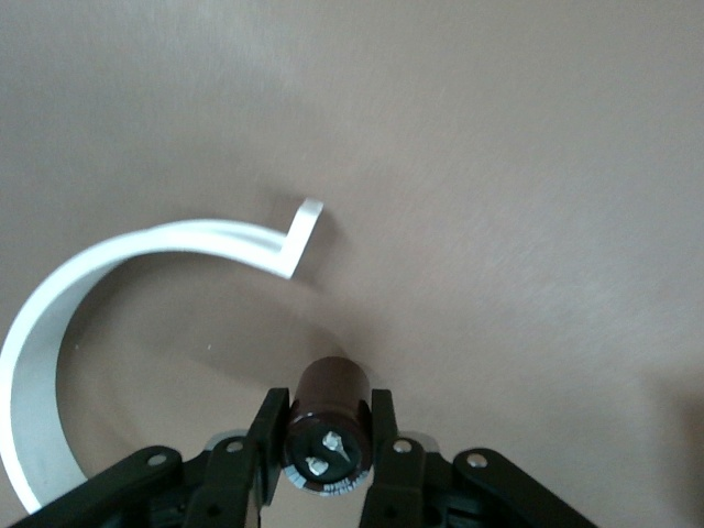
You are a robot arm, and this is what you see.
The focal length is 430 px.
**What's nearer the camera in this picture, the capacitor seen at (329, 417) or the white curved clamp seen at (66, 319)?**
The nearer one is the capacitor.

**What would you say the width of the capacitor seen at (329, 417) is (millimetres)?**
25 millimetres, roughly.

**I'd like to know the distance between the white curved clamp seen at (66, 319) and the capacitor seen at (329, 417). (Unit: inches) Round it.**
Looks like 5 inches.

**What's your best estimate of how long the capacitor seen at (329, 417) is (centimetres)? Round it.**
I'd guess 5 centimetres.

